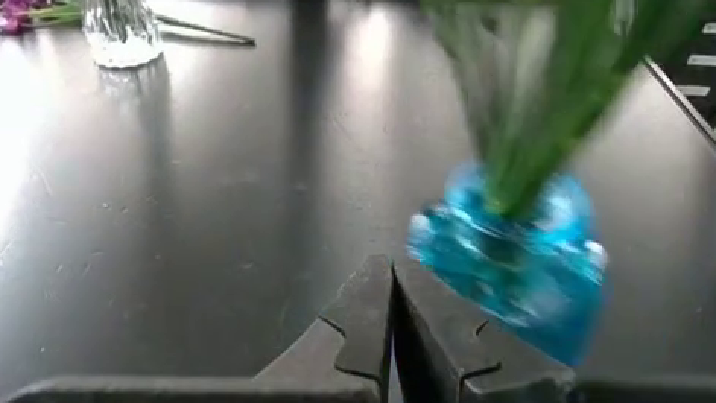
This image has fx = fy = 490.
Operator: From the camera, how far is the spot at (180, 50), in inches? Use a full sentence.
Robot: From the viewpoint of this photo, the spot at (180, 50) is 19.5 in away.
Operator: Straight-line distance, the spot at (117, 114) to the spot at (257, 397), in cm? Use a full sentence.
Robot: The vector from the spot at (117, 114) to the spot at (257, 397) has a length of 42.5 cm.
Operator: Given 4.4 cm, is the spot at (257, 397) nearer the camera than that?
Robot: yes
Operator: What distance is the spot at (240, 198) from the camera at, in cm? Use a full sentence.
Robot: From where the picture was taken, the spot at (240, 198) is about 32.7 cm away.
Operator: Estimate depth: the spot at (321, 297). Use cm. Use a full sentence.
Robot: Looking through the camera, the spot at (321, 297) is about 26.7 cm away.
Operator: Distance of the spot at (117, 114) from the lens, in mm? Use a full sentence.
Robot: The range from the camera to the spot at (117, 114) is 403 mm.
